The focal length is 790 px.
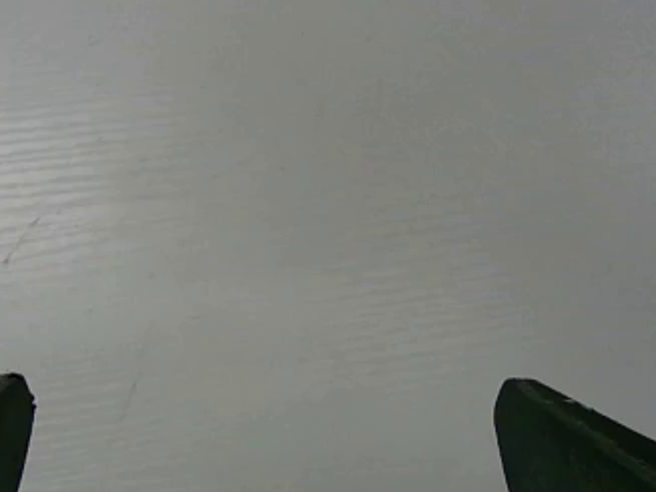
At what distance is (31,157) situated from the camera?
0.291 metres

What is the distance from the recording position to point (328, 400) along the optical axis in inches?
11.39

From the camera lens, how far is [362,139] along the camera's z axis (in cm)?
30.3

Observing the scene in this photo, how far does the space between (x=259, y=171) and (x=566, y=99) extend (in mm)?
120

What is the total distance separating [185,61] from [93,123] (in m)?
0.042

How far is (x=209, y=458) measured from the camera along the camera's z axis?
11.13 inches

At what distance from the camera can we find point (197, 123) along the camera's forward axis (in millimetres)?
298

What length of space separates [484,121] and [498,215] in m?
0.036

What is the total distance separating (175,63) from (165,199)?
5.3cm

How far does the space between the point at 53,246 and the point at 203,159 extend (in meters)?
0.065

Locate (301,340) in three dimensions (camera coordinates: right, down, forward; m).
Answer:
(-0.010, 0.035, 0.291)

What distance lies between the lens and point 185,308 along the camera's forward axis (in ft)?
0.948

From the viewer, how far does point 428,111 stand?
306 millimetres

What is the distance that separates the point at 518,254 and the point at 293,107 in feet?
0.330

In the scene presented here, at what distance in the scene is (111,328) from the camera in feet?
0.936

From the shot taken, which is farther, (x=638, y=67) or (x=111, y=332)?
(x=638, y=67)

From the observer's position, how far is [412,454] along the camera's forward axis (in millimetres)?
290

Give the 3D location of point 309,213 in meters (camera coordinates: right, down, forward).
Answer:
(-0.007, -0.012, 0.297)

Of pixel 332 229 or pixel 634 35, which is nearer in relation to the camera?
pixel 332 229

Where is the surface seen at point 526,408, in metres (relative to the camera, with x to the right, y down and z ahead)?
(0.033, 0.027, 0.133)
